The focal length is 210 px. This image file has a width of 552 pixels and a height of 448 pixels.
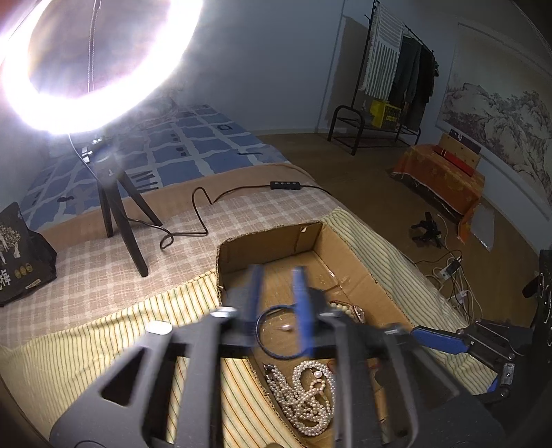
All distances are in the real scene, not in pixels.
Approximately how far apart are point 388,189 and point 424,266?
0.673 m

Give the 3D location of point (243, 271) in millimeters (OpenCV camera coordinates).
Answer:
(-47, 76, 291)

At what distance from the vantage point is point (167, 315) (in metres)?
0.222

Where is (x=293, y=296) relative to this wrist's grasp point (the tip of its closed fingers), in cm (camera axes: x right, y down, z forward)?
(2.2, 7.1, 13.9)

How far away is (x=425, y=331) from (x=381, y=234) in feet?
2.942

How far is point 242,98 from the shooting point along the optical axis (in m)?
1.444

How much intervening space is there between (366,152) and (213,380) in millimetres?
2058

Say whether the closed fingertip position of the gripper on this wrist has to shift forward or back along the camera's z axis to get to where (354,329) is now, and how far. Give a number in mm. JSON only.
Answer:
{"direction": "back", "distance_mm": 64}

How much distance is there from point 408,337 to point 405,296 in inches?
11.71

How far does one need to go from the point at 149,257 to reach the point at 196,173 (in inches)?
11.37

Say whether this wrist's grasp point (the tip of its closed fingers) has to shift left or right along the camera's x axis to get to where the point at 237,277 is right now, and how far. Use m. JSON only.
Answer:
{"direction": "left", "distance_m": 0.054}

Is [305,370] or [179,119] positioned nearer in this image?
[305,370]

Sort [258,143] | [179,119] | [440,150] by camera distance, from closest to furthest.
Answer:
[258,143], [179,119], [440,150]

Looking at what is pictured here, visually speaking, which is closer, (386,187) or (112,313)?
(112,313)

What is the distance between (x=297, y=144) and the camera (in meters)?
1.665

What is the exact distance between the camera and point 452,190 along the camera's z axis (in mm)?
1093

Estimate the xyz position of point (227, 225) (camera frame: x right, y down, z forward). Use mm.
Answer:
(-88, 14, 370)

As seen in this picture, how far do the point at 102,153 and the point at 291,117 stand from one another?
183.2 centimetres

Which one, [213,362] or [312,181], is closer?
[213,362]

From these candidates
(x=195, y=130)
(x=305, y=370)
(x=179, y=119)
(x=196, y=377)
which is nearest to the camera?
(x=196, y=377)

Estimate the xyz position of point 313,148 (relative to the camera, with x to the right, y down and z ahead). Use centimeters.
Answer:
(29.7, -55.9, 165.1)

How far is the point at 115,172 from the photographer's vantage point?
222mm

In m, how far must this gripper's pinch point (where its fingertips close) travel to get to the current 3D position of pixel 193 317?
0.170

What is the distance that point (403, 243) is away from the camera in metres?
0.907

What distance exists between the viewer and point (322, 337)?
6.8 centimetres

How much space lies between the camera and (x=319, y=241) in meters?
0.322

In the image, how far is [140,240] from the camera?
1.019 feet
